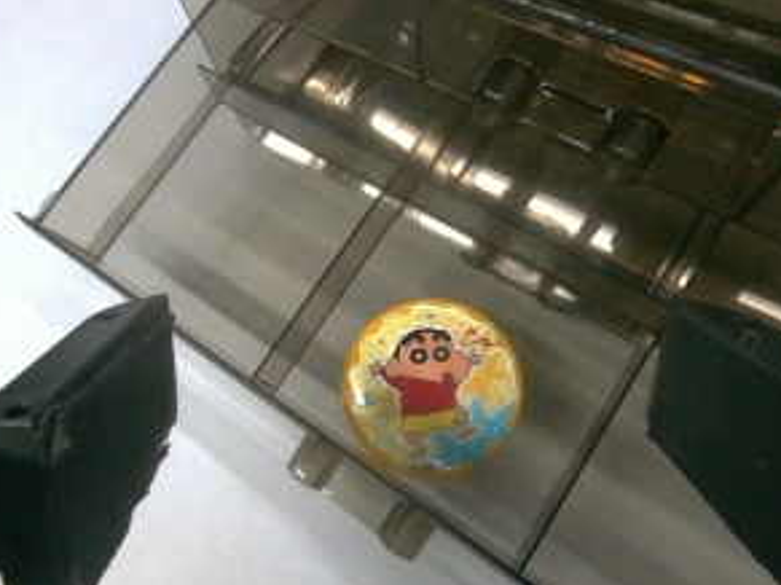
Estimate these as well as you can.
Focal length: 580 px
the round badge breadth (meters): 0.042
the round badge observed depth (meters): 0.142
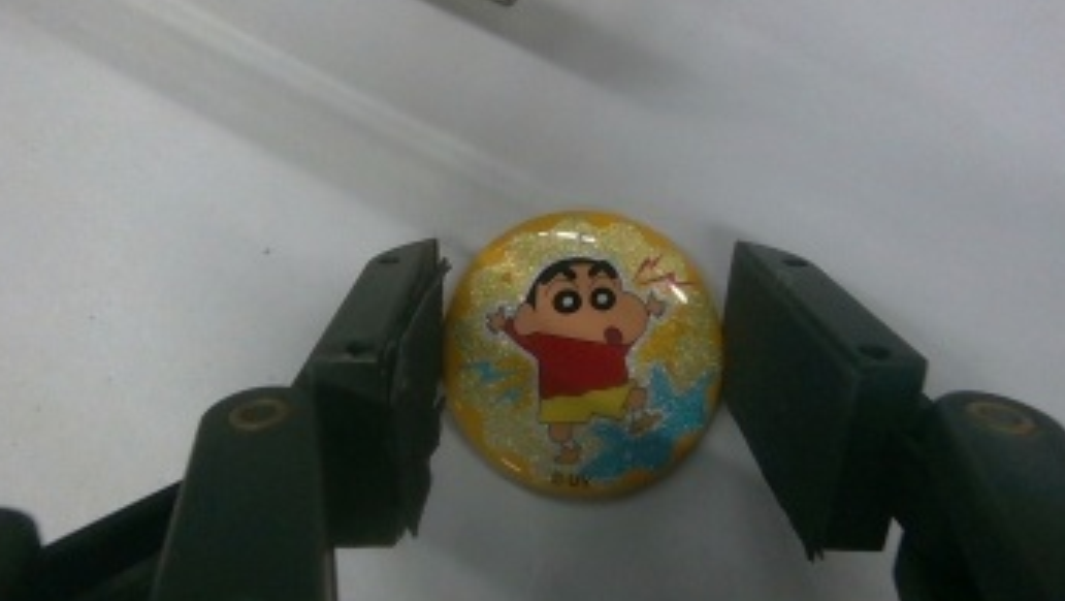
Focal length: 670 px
the round badge observed depth (meters): 0.089
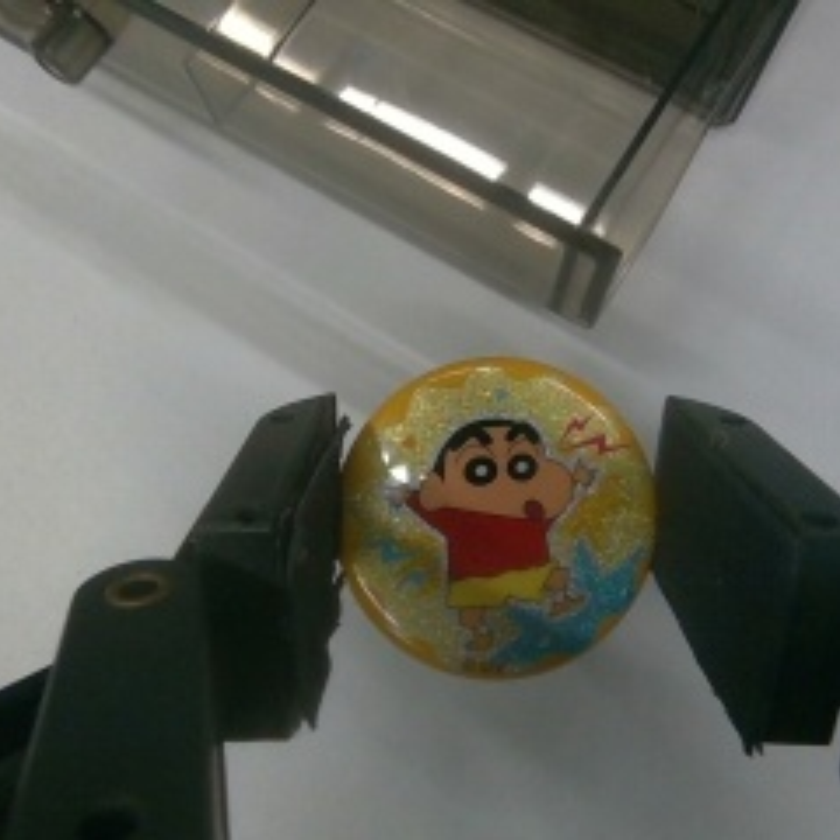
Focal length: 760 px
the round badge observed depth (meters): 0.087
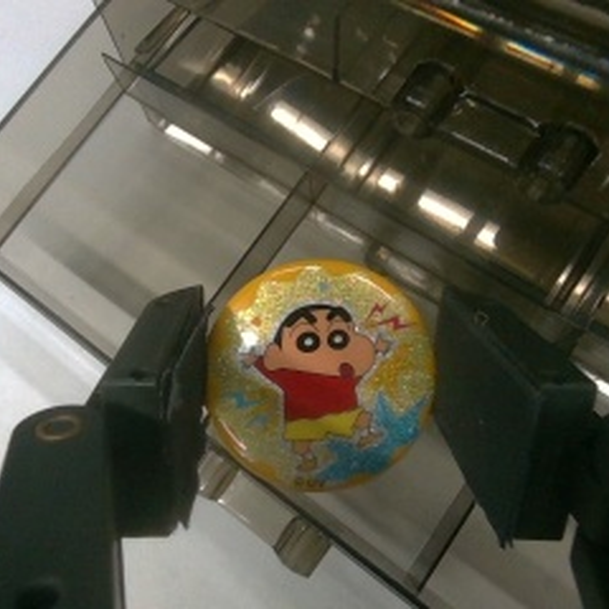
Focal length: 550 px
the round badge observed depth (meters): 0.085
